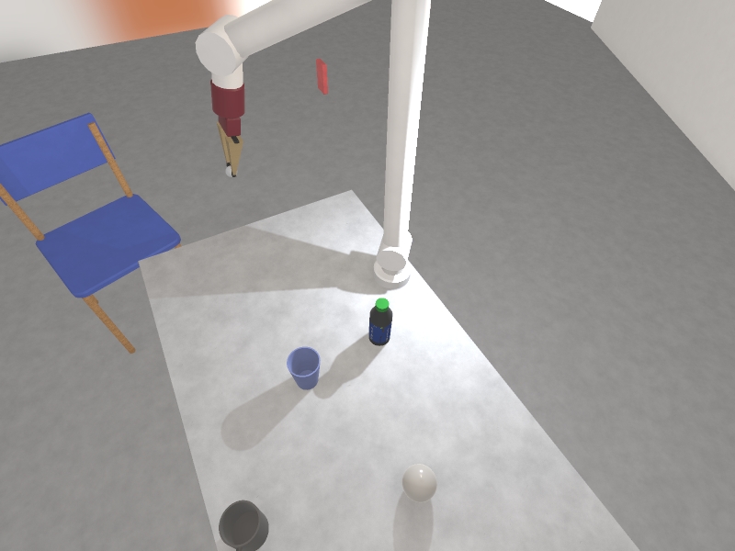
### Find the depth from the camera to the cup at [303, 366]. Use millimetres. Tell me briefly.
958 millimetres, roughly.

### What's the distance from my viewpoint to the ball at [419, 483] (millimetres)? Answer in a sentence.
The depth is 767 millimetres.

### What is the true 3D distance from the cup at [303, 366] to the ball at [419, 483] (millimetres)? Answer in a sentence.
They're about 355 millimetres apart.

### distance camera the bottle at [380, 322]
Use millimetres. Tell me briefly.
940 millimetres or so.

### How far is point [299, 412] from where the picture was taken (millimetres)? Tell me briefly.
911 millimetres or so.

